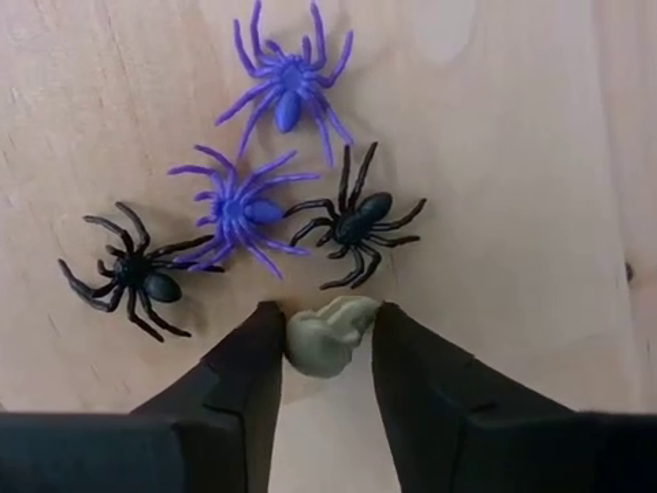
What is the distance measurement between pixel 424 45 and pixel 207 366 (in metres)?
0.078

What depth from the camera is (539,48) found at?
102mm

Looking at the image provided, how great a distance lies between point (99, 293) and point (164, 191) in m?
0.026

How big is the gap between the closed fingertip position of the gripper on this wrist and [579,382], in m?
0.071

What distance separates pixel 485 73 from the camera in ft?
0.331

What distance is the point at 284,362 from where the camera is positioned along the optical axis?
10.4 cm

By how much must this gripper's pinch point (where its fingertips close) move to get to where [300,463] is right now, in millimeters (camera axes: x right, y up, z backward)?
(-7, -35, -2)

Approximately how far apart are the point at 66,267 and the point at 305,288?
0.052m

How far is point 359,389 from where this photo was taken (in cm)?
11.1

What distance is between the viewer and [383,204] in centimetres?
9.8

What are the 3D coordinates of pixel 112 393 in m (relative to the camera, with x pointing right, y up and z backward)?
(-0.050, -0.034, -0.097)

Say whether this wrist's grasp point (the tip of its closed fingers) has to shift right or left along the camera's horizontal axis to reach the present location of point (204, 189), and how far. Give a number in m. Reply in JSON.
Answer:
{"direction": "left", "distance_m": 0.027}

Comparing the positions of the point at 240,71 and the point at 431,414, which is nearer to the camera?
the point at 431,414

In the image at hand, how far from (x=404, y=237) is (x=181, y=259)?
0.165 ft

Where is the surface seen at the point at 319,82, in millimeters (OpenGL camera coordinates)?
(-2, 34, -93)

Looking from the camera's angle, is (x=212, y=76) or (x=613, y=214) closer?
(x=212, y=76)

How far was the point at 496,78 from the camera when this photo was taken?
0.333ft

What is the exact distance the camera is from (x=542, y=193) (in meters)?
0.110

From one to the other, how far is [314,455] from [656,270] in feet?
0.331

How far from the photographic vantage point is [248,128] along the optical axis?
0.091 m

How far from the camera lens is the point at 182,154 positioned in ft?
0.296

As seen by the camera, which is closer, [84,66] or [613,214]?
[84,66]

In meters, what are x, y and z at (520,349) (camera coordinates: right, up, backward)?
(0.049, -0.027, -0.119)

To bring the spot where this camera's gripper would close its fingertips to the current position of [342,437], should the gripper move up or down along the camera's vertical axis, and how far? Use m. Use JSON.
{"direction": "down", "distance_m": 0.029}

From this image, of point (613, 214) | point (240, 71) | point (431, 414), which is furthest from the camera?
point (613, 214)

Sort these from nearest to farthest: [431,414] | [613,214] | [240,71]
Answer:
[431,414], [240,71], [613,214]

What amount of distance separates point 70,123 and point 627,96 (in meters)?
0.124
